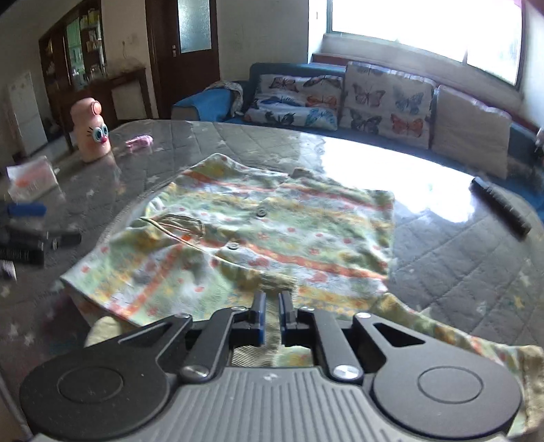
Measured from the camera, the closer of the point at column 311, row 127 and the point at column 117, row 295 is the point at column 117, row 295.
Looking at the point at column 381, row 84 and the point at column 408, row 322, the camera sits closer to the point at column 408, row 322.
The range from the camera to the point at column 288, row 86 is 162.1 centimetres.
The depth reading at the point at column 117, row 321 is 18.4 centimetres.
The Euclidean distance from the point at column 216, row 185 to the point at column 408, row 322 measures 31.8 centimetres.
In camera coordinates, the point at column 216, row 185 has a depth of 38.6 centimetres.
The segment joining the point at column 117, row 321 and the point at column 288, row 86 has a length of 178.6 centimetres.
